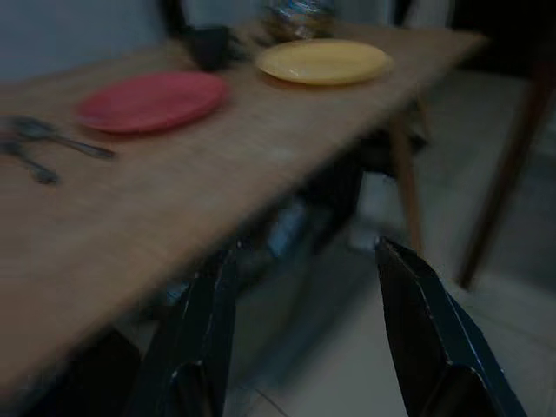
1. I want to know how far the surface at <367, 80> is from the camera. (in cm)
51.2 cm.
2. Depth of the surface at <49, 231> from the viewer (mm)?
289 mm.
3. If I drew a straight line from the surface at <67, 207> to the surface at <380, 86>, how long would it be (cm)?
41.0 cm.
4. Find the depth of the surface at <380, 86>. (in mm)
492 mm.
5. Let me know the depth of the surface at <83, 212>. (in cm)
30.6 cm.
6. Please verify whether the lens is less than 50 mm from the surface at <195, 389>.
No.
